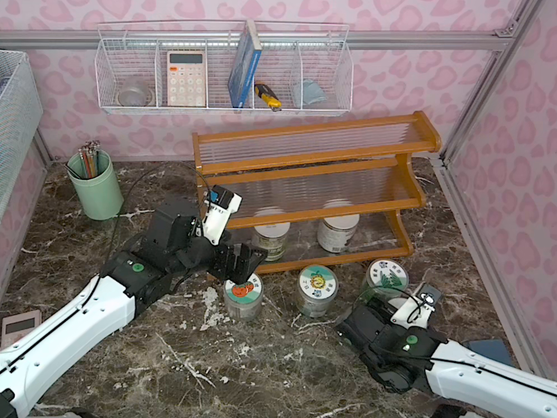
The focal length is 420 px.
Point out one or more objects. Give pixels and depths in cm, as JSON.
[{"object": "yellow black tool", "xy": [268, 97], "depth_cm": 94.8}, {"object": "blue book", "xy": [247, 58], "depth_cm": 87.3}, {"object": "coloured pencils bundle", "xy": [89, 150], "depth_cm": 100.8}, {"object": "white pink calculator", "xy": [187, 85], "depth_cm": 96.1}, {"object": "clear glass bowl", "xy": [133, 96], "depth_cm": 97.2}]
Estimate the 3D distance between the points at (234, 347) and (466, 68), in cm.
88.5
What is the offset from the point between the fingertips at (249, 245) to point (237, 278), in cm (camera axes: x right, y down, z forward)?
-2.4, 4.4, -8.8
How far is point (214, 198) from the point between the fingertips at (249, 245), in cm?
14.3
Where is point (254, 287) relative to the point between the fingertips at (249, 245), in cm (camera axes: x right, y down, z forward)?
1.6, 10.0, 10.1
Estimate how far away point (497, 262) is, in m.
1.06
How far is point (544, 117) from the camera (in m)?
0.91
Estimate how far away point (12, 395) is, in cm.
41.6
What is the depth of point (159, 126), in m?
1.19
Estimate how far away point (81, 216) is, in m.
1.11
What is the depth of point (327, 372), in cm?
85.0
